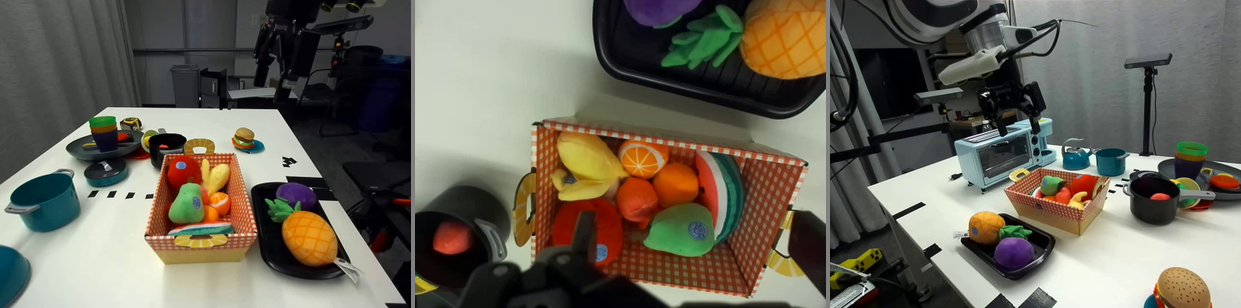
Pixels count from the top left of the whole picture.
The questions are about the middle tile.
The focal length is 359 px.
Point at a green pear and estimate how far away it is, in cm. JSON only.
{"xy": [684, 229], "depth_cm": 38.0}
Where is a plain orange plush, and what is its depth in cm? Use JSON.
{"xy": [676, 184], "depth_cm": 41.2}
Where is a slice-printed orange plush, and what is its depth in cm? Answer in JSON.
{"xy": [643, 158], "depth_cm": 40.0}
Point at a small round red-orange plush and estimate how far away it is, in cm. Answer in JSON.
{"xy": [636, 198], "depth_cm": 40.1}
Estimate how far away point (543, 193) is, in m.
0.39
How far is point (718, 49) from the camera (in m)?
0.35
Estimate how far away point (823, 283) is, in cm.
13.3
